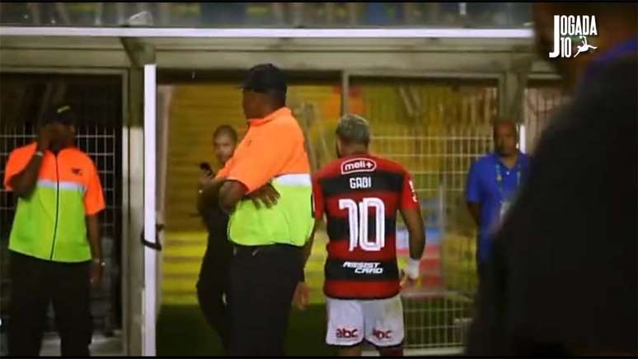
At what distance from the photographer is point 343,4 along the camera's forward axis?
499 inches

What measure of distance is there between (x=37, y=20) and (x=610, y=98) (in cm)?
996

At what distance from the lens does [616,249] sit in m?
2.56

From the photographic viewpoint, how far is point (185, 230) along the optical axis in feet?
58.3

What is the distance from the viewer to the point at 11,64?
13352 millimetres

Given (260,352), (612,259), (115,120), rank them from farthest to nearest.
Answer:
(115,120) > (260,352) > (612,259)

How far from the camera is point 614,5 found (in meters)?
2.84

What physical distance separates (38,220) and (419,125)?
11.1 ft

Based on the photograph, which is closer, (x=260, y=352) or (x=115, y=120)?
(x=260, y=352)

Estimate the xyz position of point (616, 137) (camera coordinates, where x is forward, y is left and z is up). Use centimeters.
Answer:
(257, -34, 5)

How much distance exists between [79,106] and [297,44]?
1.39 meters

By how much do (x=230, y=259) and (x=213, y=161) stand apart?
378 cm

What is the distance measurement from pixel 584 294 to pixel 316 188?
28.4ft

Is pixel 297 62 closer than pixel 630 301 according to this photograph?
No

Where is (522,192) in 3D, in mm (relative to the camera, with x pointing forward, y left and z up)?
(2754, -250, -16)

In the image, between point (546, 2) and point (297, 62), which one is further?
point (297, 62)

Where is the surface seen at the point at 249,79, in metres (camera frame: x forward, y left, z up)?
(10.21, 0.32, 0.46)

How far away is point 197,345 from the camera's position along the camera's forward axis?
14.7 meters

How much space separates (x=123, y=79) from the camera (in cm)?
1366

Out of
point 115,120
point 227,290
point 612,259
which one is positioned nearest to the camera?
point 612,259

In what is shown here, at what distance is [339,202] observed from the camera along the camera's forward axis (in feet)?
36.6

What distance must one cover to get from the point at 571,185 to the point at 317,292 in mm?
11537

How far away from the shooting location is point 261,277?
9.51 metres
